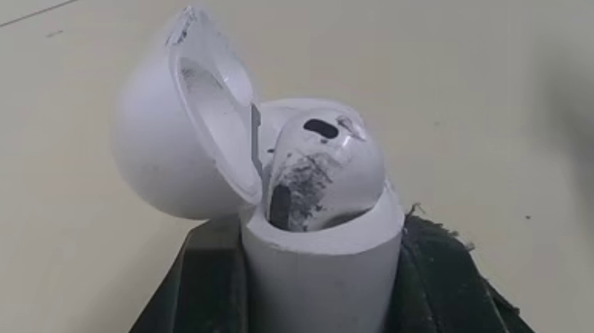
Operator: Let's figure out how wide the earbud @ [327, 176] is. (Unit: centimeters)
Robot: 1.4 cm.
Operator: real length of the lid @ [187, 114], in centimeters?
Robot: 2.6 cm.
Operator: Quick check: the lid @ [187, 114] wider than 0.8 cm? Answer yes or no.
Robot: Yes.
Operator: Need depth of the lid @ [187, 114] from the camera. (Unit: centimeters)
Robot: 6.9 cm.
